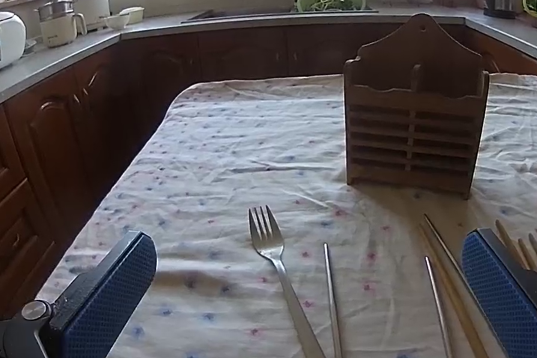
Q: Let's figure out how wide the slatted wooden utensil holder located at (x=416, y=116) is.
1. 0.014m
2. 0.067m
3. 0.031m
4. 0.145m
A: 4
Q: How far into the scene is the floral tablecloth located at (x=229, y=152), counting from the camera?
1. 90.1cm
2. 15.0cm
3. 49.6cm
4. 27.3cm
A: 3
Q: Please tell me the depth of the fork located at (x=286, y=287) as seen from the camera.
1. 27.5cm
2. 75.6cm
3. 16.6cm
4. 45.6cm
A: 1
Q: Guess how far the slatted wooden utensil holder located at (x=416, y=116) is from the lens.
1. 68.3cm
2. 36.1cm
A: 2
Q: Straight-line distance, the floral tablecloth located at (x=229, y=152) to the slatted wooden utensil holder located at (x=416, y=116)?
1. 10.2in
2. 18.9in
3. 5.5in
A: 1
